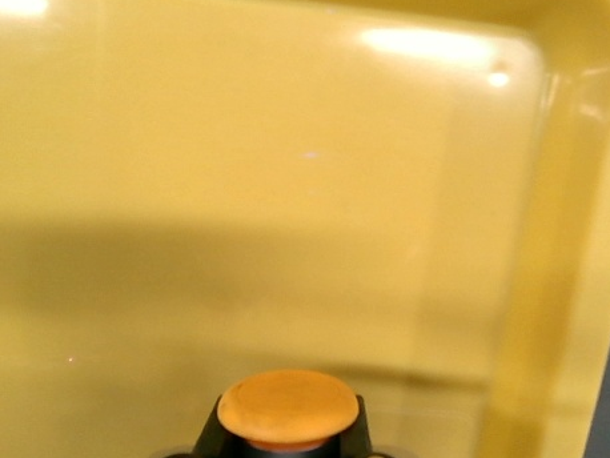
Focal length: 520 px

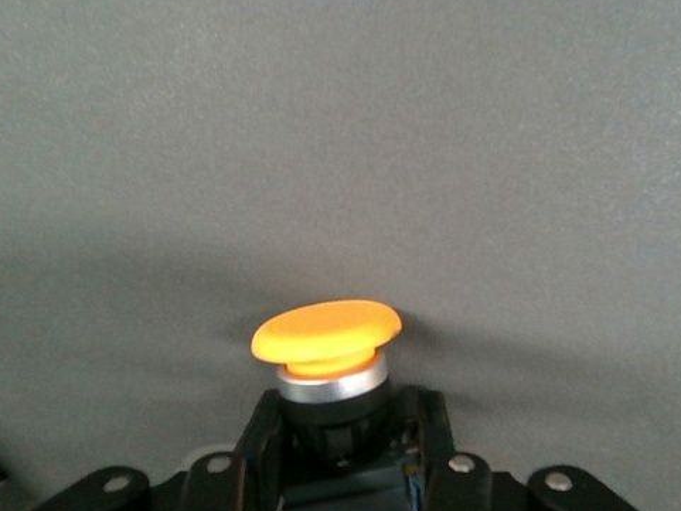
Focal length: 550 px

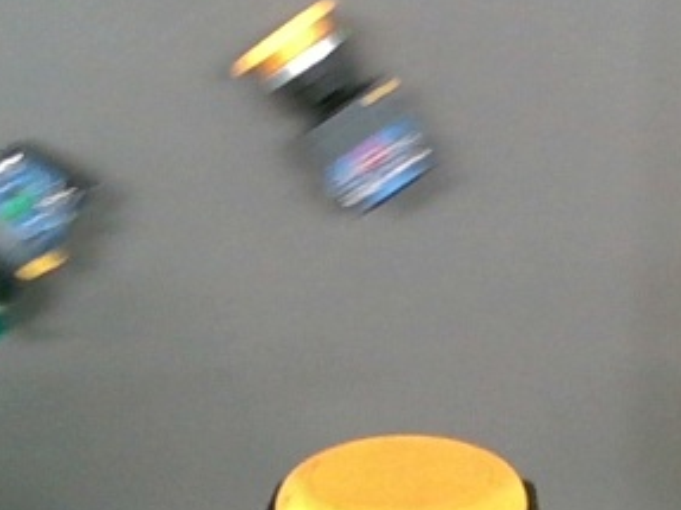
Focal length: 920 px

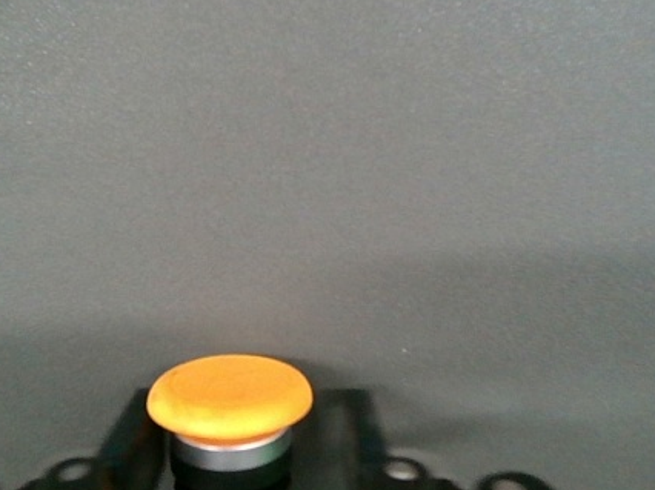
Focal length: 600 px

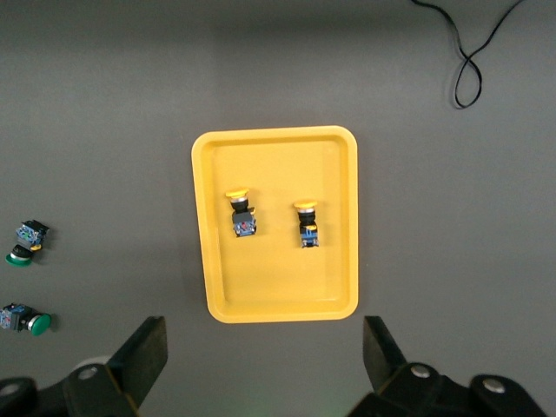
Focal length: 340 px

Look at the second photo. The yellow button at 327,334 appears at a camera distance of 143 mm.
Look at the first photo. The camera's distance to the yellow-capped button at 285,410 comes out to 134 mm.
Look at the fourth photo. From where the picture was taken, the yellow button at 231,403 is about 134 mm away.
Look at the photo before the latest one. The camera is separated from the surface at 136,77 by 147 mm.
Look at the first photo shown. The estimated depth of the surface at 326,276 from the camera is 184 mm.
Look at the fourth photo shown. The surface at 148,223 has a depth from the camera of 153 mm.
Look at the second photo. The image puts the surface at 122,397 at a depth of 174 mm.
